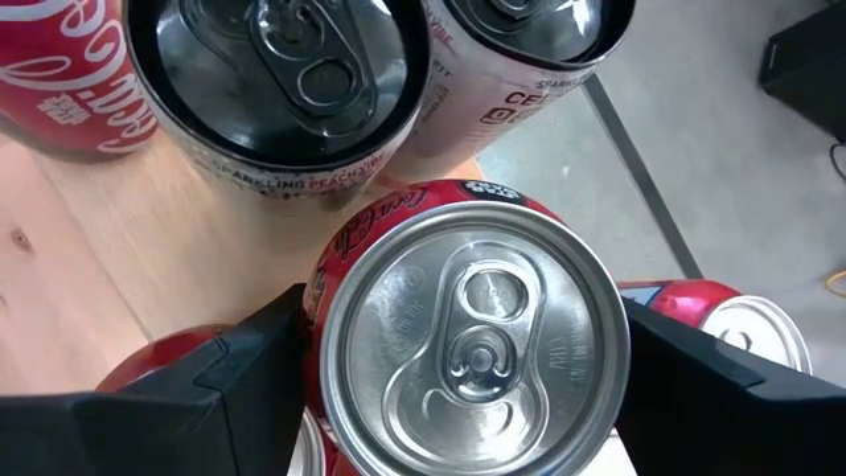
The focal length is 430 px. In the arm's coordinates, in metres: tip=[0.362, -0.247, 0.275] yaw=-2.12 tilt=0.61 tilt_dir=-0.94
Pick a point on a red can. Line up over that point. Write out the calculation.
Red can: pixel (471, 336)
Where the gripper would land: (461, 307)
Offset right in the image ≈ -0.010 m (measured in the arm's xy plane; from this camera angle, the point appears right of the landing spot)
Offset up in the image ≈ -0.006 m
Image right, in the arm's axes = (cos(yaw), sin(yaw)) = (cos(-2.12), sin(-2.12)) = (-0.522, -0.853)
Image up, in the arm's axes = (-sin(yaw), cos(yaw)) = (0.853, -0.522)
Move = offset right × image right + offset up × image up = -0.010 × (-0.522, -0.853) + (-0.006) × (0.853, -0.522) = (0.000, 0.012) m
Target = tip + move = (0.362, -0.247) + (0.000, 0.012) = (0.362, -0.235) m
Length of the move = √(0.000² + 0.012²) = 0.012 m
Lined up before moving (within 0.02 m)? 0.012 < 0.02, so yes
